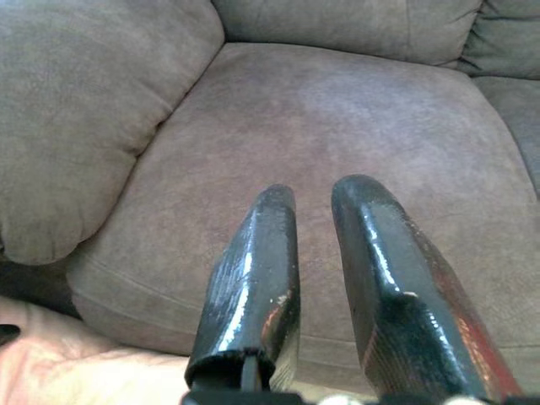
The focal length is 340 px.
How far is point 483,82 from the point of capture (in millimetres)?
609

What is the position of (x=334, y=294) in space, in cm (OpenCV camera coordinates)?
(6.1, 9.4, 32.4)

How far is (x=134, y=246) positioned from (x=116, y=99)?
0.510 ft

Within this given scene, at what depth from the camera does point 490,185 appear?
39.0cm

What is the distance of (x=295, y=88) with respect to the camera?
1.607 ft

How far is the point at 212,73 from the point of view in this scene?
1.729 ft

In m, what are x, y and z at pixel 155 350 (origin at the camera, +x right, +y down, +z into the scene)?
(-0.136, 0.183, 0.396)

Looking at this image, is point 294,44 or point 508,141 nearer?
point 508,141

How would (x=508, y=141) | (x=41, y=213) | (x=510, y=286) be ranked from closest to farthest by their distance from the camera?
1. (x=41, y=213)
2. (x=510, y=286)
3. (x=508, y=141)

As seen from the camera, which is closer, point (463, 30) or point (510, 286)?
point (510, 286)

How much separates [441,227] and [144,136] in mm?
340

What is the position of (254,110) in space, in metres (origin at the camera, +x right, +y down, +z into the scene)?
(-0.021, -0.111, 0.445)

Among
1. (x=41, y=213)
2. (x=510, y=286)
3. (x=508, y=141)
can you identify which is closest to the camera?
(x=41, y=213)

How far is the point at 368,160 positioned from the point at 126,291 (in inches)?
11.63

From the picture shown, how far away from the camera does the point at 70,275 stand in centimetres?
33.9

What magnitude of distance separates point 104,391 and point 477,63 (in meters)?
0.773

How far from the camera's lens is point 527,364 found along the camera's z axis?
32.4 centimetres

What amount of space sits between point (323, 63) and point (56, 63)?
38.5cm

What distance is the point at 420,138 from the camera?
425 millimetres

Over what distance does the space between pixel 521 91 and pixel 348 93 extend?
0.326 meters

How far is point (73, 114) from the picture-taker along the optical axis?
0.313m

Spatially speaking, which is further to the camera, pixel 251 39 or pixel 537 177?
pixel 251 39

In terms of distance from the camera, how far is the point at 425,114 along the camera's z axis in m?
0.468
